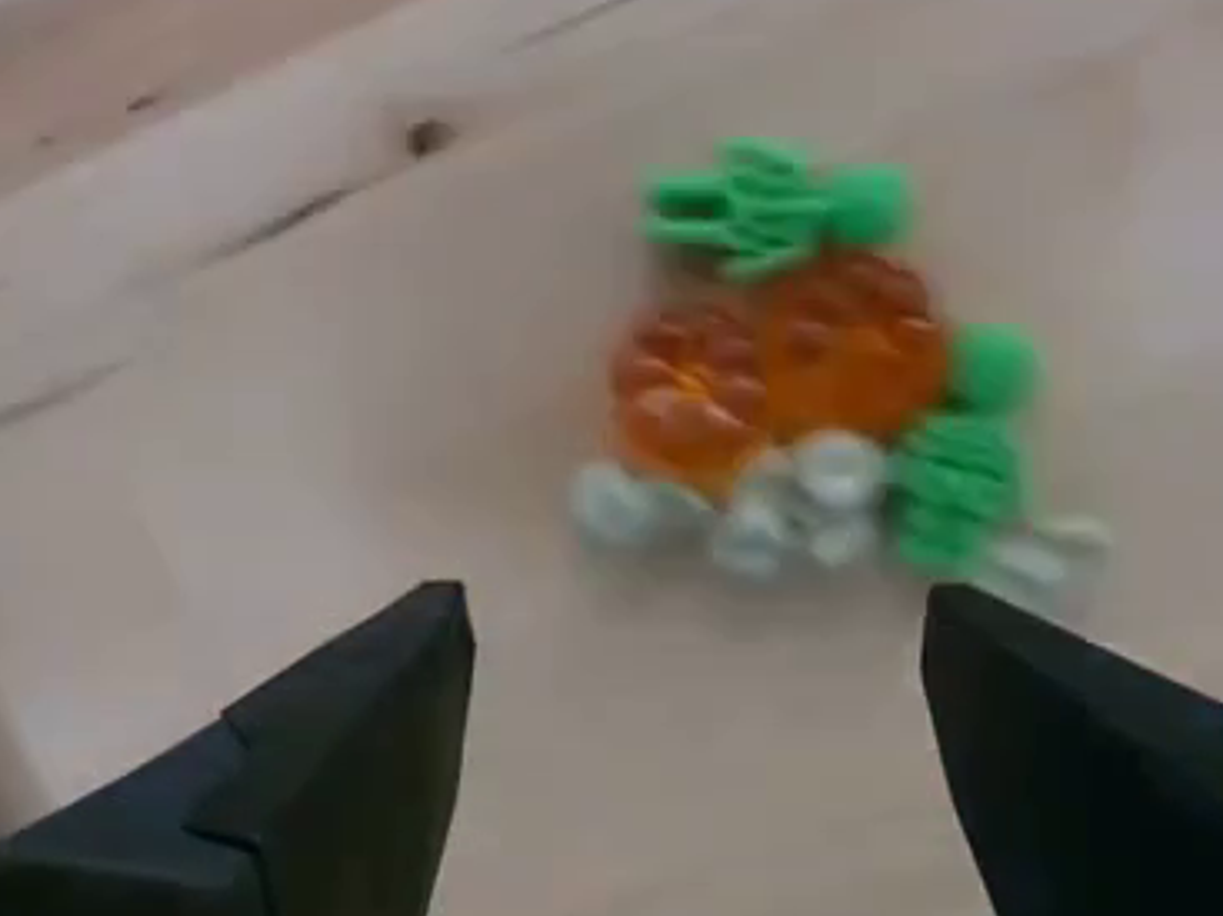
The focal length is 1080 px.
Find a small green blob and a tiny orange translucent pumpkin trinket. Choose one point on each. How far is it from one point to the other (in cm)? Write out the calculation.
Small green blob: pixel (994, 378), depth ≈ 15.0 cm
Tiny orange translucent pumpkin trinket: pixel (854, 338), depth ≈ 14.8 cm
Difference across the image ≈ 2.1 cm
Depth difference = 15.0 - 14.8 = 0.2 cm
Total distance = √(difference across the image² + depth difference²) = √(2.1² + 0.2²) = 2.1 cm
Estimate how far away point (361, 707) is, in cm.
7.5
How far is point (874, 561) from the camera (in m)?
0.161
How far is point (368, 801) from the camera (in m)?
0.073
